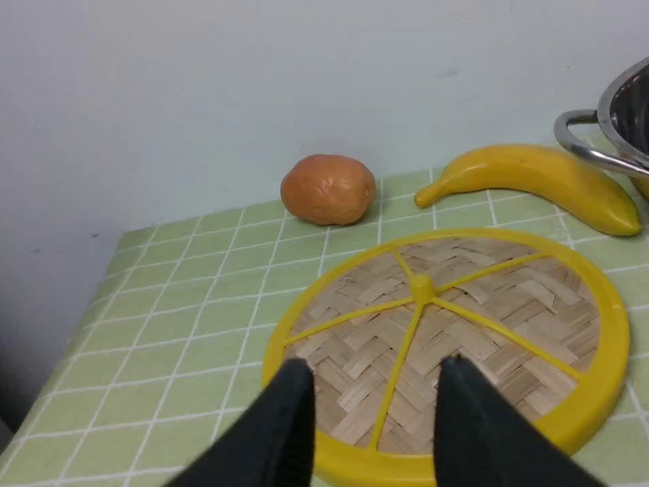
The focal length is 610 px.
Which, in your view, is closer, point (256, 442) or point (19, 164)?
point (256, 442)

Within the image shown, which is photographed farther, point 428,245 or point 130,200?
point 130,200

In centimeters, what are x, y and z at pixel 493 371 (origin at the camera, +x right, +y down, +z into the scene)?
(8.7, 6.6, 30.9)

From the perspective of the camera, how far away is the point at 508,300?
0.345m

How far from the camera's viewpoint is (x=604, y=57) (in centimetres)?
51.3

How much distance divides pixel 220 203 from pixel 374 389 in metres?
0.344

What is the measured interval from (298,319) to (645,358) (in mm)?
208

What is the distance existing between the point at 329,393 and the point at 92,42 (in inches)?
14.85

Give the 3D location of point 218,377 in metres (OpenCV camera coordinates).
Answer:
(-0.069, 0.088, 0.406)

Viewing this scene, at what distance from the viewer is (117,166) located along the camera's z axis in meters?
0.599

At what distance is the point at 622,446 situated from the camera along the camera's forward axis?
27.9 cm

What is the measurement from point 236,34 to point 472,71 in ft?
0.668

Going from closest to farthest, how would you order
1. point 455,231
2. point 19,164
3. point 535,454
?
point 535,454 → point 455,231 → point 19,164

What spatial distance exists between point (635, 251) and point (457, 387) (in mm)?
345

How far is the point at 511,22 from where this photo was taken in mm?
501

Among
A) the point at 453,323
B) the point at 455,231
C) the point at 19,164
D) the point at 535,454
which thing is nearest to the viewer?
the point at 535,454

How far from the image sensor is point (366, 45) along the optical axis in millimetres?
519

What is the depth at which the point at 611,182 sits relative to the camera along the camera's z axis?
1.362 feet

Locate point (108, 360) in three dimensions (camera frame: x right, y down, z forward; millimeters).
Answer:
(-157, 86, 457)

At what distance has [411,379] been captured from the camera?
0.318 metres

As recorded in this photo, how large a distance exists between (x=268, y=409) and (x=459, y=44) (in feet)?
1.574

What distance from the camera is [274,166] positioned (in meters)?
0.590
